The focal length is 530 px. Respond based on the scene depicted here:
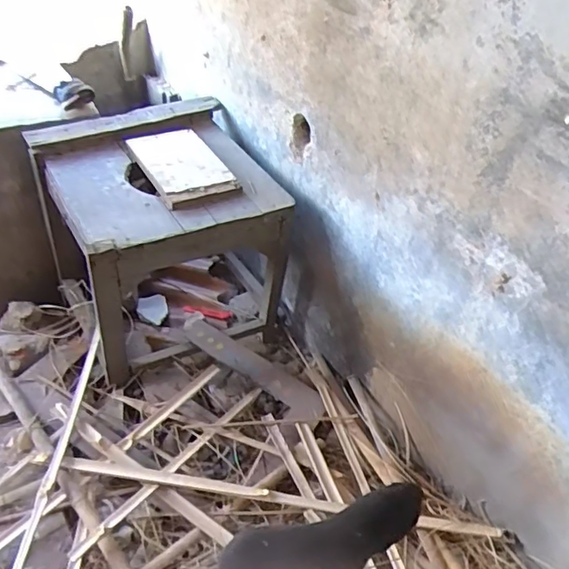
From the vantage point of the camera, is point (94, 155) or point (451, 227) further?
point (94, 155)

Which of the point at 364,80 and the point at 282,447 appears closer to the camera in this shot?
the point at 364,80

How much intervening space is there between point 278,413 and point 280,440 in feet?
0.412

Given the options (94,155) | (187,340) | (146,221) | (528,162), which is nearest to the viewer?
(528,162)

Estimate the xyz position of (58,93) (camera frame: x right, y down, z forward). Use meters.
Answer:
(-0.508, -0.429, 1.201)

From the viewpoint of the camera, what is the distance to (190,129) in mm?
1216

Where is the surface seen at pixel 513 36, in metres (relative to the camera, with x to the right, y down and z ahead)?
(0.280, -0.303, 0.655)

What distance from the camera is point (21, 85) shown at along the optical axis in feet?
3.869

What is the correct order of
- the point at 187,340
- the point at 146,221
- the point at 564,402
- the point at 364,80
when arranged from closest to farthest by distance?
the point at 564,402 → the point at 364,80 → the point at 146,221 → the point at 187,340

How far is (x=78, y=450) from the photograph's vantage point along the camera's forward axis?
1.066 m

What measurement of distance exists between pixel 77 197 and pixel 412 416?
79.2cm

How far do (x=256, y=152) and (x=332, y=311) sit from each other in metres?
0.406

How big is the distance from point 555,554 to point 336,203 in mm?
720

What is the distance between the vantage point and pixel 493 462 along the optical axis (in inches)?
37.01

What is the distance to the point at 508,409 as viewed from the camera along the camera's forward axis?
33.94 inches

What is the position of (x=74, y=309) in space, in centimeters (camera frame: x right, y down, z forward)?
(-46.1, 5.4, 117.4)

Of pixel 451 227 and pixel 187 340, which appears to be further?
pixel 187 340

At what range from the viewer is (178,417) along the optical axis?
1132 mm

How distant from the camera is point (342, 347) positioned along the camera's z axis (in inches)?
48.57

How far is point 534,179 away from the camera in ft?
2.272

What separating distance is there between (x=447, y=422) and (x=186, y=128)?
842 millimetres

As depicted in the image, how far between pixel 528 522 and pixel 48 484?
0.848m

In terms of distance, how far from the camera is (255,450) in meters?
1.078
